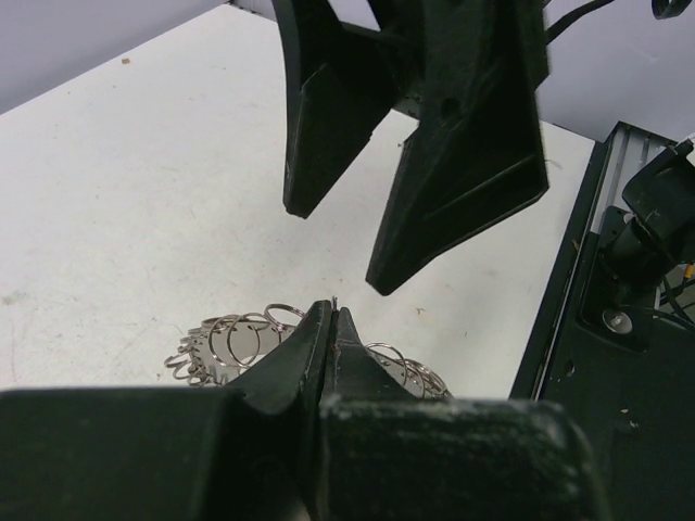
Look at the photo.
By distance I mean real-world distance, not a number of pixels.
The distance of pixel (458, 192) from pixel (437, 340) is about 11.1 in.
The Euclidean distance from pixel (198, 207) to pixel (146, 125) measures 6.8 in.
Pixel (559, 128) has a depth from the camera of 25.6 in.
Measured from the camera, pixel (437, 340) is 16.2 in away.
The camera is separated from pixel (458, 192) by 5.9 in.
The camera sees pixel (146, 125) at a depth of 22.1 in.
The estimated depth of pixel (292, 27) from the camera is 7.1 in.
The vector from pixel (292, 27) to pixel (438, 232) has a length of 4.2 in.
